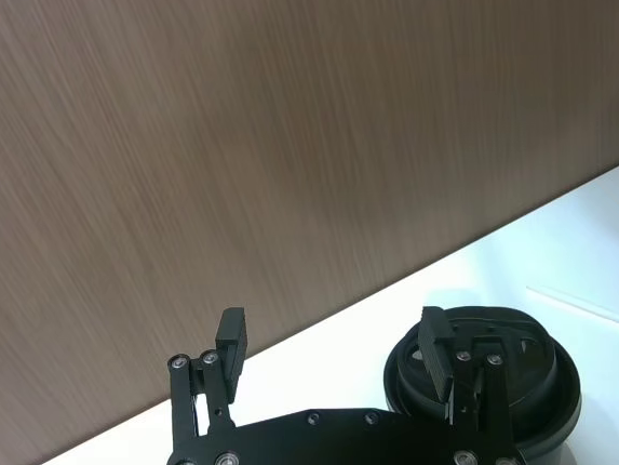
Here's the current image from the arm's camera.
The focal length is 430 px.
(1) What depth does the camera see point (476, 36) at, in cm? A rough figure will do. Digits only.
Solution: 42
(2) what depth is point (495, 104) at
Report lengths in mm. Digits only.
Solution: 453
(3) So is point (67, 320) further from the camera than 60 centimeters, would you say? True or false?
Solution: False
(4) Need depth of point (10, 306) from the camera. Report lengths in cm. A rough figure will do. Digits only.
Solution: 32
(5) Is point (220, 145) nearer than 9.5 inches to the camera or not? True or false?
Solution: False
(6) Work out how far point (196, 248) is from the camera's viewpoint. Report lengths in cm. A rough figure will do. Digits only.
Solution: 37
